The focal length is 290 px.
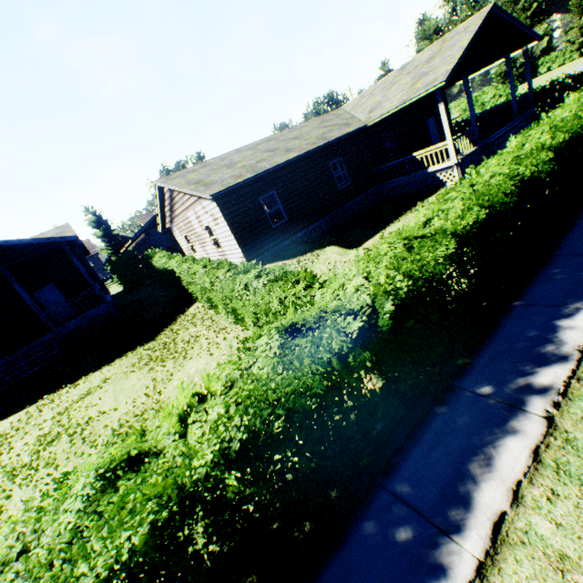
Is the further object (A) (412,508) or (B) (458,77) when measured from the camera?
(B) (458,77)

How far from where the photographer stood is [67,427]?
7.46 metres

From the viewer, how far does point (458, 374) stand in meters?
4.41

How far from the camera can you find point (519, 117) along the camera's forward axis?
17172mm

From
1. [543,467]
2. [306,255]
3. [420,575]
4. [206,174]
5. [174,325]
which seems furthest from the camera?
[206,174]

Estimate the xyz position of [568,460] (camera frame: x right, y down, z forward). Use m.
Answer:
(2.79, 1.70, 2.93)

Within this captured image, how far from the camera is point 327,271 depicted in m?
11.1

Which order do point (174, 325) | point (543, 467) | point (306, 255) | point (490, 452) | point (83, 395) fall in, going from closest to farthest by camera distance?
point (543, 467), point (490, 452), point (83, 395), point (174, 325), point (306, 255)

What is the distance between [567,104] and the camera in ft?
29.3

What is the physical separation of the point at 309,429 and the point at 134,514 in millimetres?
1719

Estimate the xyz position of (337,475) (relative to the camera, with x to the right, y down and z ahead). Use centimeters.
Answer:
(63, 250, 396)

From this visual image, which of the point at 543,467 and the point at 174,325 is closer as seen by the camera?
the point at 543,467

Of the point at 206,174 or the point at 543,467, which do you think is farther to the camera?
the point at 206,174

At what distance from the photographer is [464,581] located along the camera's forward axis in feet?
8.27

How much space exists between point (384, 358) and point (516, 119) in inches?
820

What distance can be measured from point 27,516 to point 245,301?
6112 mm

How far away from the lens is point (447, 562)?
2.67 metres

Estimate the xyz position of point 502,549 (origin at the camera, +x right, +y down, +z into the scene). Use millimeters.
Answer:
(1869, 2289, 2584)

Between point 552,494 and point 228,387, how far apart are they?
349cm

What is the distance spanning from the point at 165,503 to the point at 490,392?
4.07 m

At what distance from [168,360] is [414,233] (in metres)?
8.38

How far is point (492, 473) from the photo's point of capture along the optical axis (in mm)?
3125

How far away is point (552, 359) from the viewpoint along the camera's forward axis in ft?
13.0
